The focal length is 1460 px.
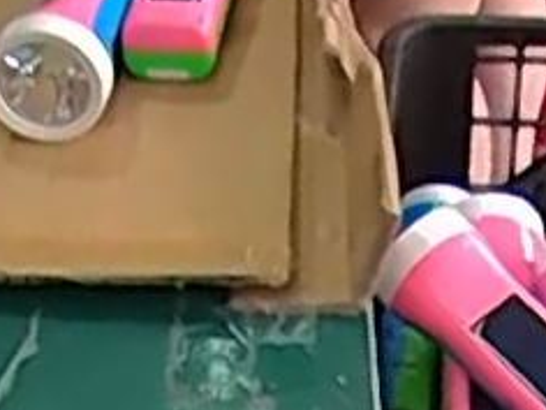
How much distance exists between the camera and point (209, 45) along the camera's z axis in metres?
0.653

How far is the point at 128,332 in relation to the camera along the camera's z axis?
53.0 centimetres

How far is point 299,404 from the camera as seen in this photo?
19.97 inches

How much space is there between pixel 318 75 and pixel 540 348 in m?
0.155

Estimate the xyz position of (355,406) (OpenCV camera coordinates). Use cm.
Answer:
(2.8, 6.9, 50.2)

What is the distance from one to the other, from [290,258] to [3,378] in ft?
0.380

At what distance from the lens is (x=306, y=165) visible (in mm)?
611

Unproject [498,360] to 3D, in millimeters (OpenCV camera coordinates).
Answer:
(96, 67, 634)

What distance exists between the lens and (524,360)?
0.645 meters

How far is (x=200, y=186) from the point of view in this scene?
1.972 feet

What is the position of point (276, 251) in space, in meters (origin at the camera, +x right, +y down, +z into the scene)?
(0.001, 0.018, 0.552)

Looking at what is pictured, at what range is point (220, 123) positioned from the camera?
2.083 feet

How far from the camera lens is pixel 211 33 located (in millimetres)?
654

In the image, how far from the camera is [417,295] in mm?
644
